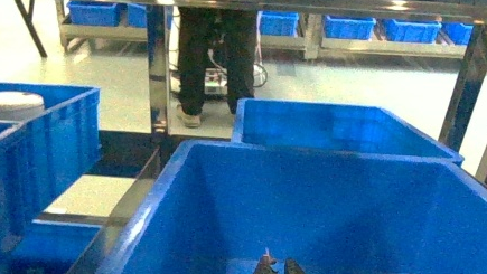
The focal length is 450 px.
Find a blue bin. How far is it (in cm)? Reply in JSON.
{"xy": [334, 126], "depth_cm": 104.3}
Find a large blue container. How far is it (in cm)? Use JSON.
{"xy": [63, 137], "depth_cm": 82.2}
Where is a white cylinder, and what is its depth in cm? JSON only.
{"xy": [3, 104], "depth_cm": 92.6}
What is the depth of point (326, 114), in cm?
103.4
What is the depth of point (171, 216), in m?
0.465
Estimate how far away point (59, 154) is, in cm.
81.2
